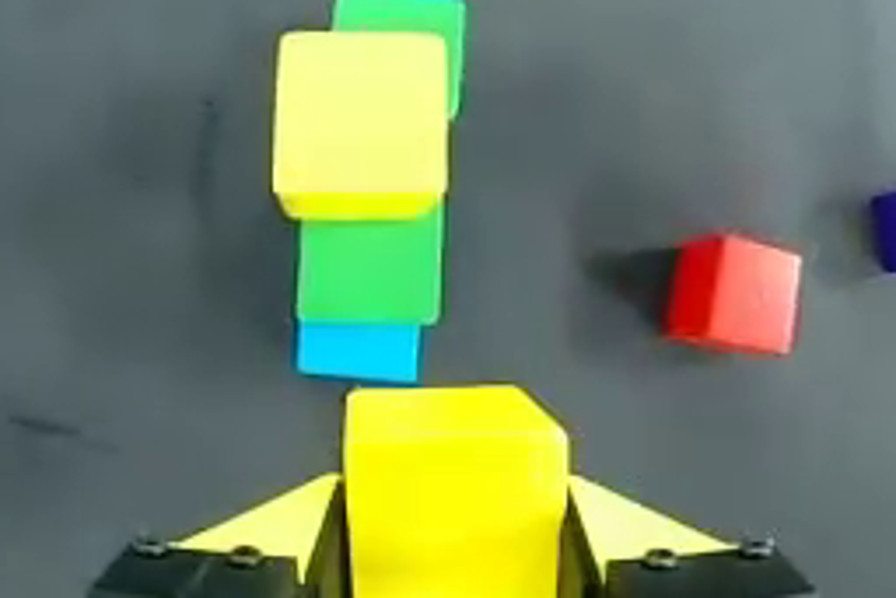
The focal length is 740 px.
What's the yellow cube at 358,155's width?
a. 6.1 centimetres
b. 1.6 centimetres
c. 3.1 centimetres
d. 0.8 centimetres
c
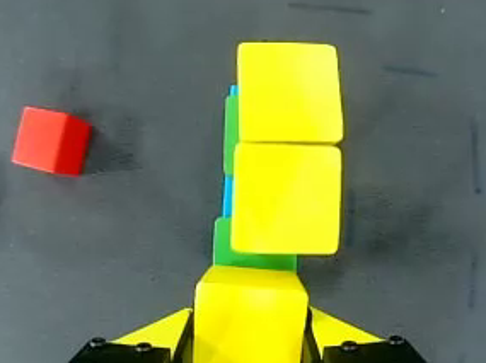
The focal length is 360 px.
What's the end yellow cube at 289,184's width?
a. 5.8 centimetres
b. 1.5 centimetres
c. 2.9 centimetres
c
